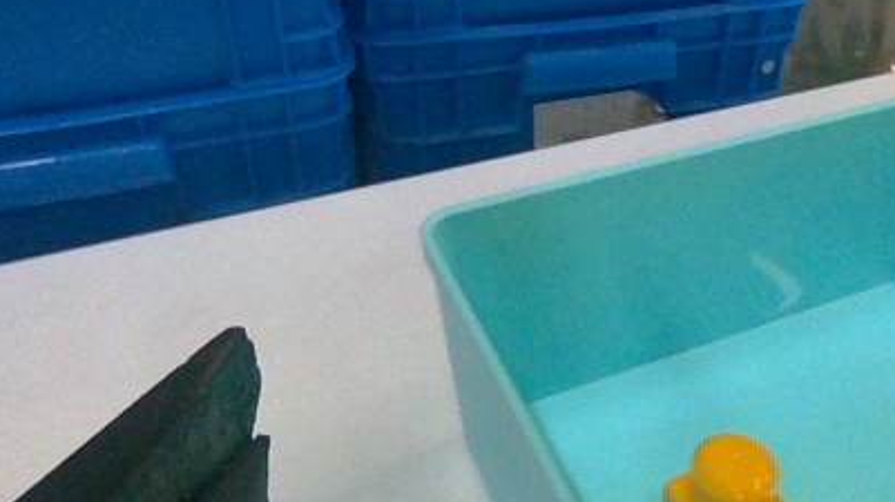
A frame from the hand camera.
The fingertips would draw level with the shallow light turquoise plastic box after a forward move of 23.7 cm.
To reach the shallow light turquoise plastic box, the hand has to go right.
